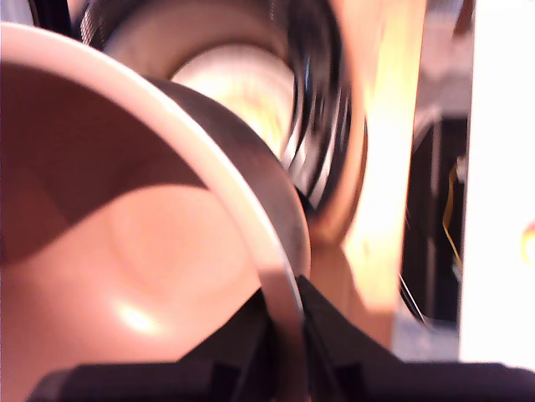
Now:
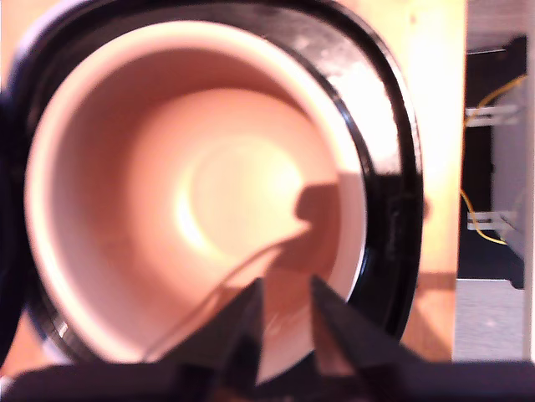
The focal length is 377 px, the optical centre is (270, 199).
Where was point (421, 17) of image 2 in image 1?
[388, 22]
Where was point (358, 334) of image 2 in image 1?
on the gripper
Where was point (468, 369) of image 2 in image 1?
on the gripper
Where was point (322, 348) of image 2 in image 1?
on the gripper
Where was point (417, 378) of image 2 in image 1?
on the gripper
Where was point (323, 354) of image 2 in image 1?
on the gripper
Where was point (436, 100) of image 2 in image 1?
[395, 85]
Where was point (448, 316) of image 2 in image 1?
[393, 268]
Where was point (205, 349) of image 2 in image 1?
on the gripper
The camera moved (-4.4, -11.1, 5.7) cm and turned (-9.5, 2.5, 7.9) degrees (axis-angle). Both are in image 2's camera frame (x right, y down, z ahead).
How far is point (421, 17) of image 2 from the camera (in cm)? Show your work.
In image 1: (388, 22)
Lens distortion: small
With the camera's turn undone = (388, 22) rotated by (9.5, -2.5, -7.9) degrees = (349, -74)
Disparity in y = -74 - 17 = -91 px
Pixels from centre = -74 - 199 = -273 px
Depth = (focal length * move down - pixels from centre * move ahead) / disparity = (377 * (-11.1) - (-273) * 5.7) / (-91) = (-4184.7 - (-1556.1)) / (-91) = -2628.6 / (-91) = 28.9 cm
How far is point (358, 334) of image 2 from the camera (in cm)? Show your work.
In image 1: it moves with the camera, so can't triangulate
Depth by eye: about 8.9 cm
